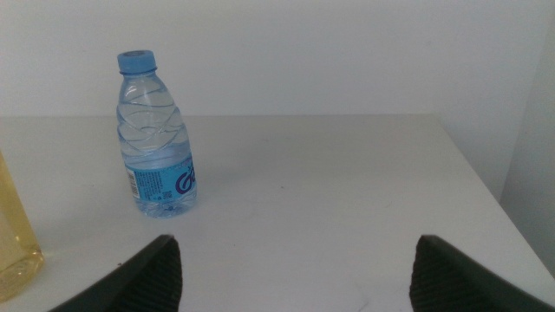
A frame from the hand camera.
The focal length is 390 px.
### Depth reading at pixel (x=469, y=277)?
Maybe 3.5 inches.

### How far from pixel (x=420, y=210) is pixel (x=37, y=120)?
Around 23.8 inches, point to point.

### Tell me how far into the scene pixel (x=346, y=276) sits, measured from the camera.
That's 12.8 inches.

